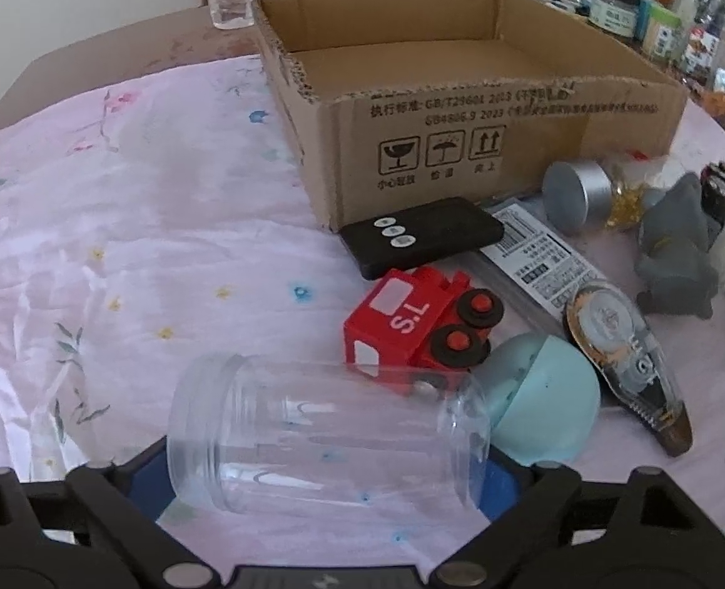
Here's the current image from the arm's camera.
I'd like to know which is nearer the camera: point <624, 199> or point <538, 357>.
a) point <538, 357> b) point <624, 199>
Answer: a
Relative to the camera, is the open cardboard box at pixel <463, 113> farther off than point <600, 55>?
a) No b) Yes
Answer: a
What distance separates point <709, 227> from the camera?
a) 8.5 inches b) 18.4 inches c) 4.0 inches
Answer: a
Need the farther of point <576, 288> and point <106, 588> from the camera.
a) point <576, 288> b) point <106, 588>
Answer: a
